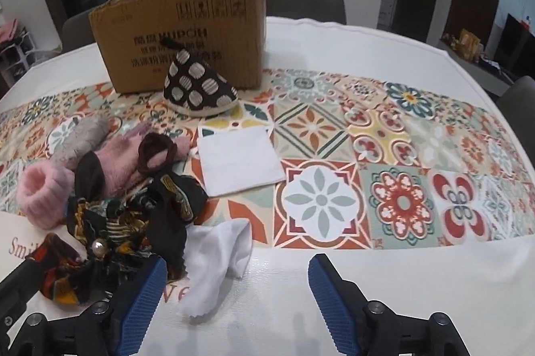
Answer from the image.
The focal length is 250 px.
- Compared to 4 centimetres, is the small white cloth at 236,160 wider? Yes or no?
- yes
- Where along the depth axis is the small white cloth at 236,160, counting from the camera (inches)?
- 9.7 inches
